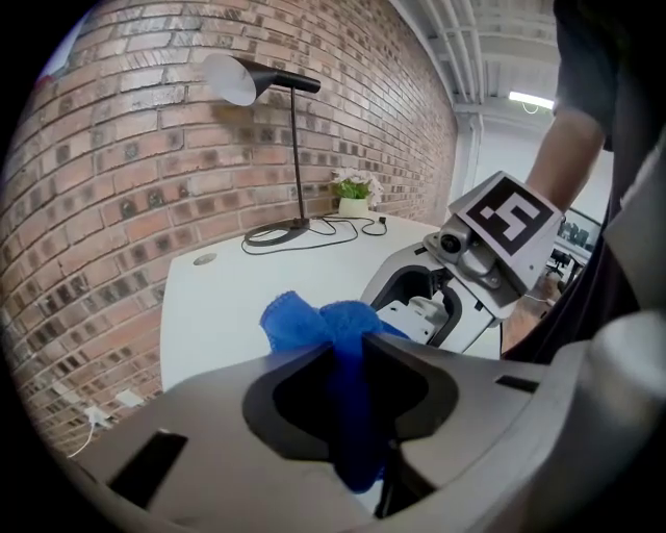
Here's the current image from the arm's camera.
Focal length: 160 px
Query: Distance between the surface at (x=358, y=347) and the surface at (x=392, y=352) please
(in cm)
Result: ~3.4cm
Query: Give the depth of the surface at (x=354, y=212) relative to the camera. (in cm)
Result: ~61.8cm
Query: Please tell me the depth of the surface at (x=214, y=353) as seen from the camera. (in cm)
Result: ~12.3cm
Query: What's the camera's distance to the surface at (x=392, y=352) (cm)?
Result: ~7.2cm
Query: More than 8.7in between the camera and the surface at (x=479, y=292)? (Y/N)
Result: N
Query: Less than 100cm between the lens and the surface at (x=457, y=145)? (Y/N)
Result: N
